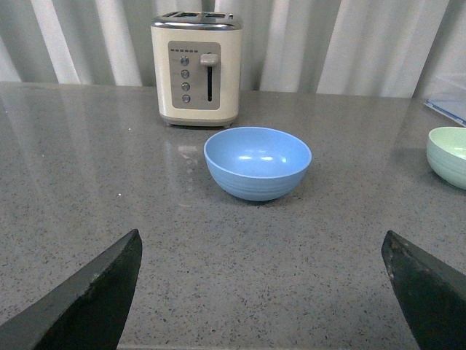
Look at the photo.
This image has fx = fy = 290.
- how far do I still have to push forward to be even with the blue bowl at (x=256, y=162)
[1] 196 mm
[2] 128 mm
[3] 301 mm
- 3
- Gripper aimed at the blue bowl at (x=256, y=162), within 50 mm?
[1] Yes
[2] No
- 2
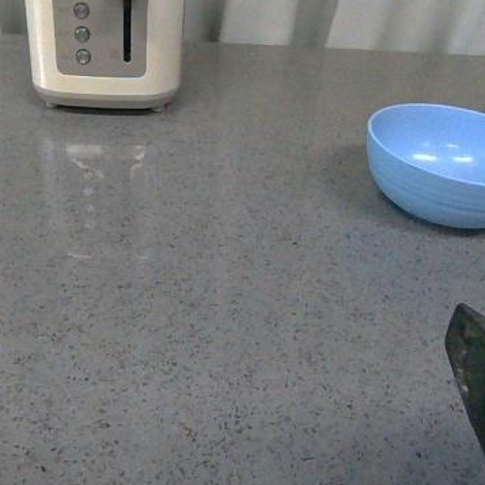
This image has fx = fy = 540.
- how far do I still have to push forward to be even with the blue bowl at (x=465, y=162)
[1] 321 mm
[2] 76 mm
[3] 659 mm
[4] 156 mm
- 1
